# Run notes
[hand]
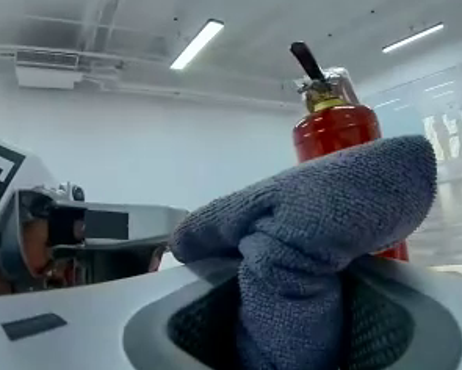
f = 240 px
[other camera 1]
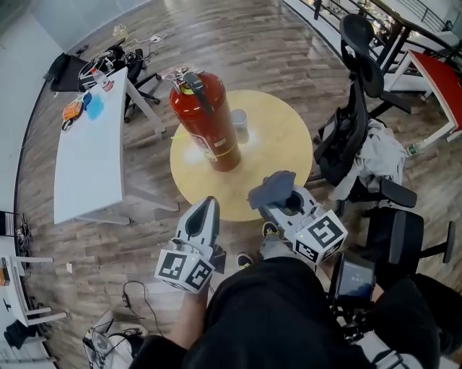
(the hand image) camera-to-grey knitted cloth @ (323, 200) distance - 3 inches
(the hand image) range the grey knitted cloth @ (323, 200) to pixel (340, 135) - 9 inches
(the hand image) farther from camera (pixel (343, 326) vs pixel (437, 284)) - pixel (343, 326)
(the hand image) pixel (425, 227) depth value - 86 inches
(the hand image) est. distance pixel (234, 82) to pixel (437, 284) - 214 inches
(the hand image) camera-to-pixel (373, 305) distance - 3 inches
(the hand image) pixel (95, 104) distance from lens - 146 inches
